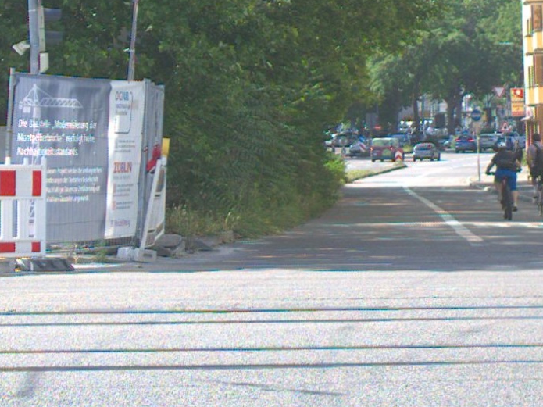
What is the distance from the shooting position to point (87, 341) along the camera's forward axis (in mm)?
15021

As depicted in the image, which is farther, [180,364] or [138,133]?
[138,133]

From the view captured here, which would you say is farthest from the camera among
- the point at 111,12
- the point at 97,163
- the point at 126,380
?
the point at 111,12

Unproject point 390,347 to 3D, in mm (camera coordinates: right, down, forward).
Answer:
(652, 782, 14768)

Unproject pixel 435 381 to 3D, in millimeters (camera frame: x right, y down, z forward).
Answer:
(785, 848, 12926)

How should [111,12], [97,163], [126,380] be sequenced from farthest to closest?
[111,12] → [97,163] → [126,380]

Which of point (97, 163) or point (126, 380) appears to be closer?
point (126, 380)

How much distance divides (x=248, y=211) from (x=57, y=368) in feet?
84.4

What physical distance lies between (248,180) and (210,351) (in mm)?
27997

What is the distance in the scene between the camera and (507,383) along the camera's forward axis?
12.8m

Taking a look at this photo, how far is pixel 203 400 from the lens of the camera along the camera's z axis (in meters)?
12.3

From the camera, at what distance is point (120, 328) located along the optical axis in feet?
52.2

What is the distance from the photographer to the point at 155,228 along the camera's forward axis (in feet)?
96.8

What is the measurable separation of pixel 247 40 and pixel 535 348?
21918 millimetres

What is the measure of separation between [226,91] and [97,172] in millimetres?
8058

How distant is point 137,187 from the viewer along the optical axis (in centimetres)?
2881

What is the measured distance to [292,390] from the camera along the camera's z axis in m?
12.7

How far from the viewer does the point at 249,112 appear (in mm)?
40234

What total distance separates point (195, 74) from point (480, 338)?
2157cm

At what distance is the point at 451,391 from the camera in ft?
41.2

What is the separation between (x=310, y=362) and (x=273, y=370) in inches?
16.6

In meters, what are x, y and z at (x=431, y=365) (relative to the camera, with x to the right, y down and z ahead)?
(0.82, 0.82, 13.77)
